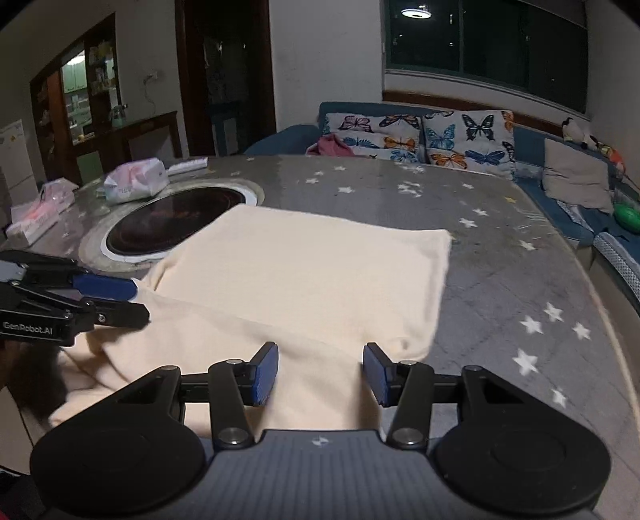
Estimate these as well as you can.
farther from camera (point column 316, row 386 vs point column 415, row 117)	point column 415, row 117
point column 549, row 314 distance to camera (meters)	0.21
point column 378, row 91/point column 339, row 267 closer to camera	point column 339, row 267
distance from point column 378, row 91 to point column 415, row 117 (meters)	0.37
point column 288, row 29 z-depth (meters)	1.53
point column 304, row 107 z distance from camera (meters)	1.88
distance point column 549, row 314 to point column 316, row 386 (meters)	0.22
